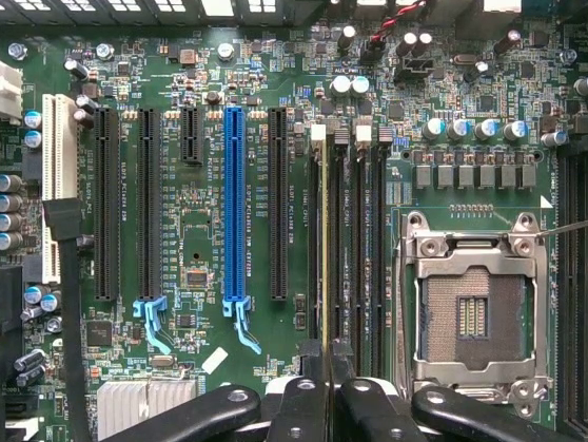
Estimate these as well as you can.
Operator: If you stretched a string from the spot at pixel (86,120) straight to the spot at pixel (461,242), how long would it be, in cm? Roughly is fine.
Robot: 19 centimeters or so.
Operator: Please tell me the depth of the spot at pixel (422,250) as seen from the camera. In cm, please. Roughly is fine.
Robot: Around 20 centimeters.
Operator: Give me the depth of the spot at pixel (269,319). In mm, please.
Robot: Approximately 204 millimeters.
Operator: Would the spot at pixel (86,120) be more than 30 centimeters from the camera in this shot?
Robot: No.
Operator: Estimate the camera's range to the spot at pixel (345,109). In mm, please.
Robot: That's 203 millimeters.
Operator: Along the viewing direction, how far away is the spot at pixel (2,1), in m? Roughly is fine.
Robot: Depth: 0.18 meters.
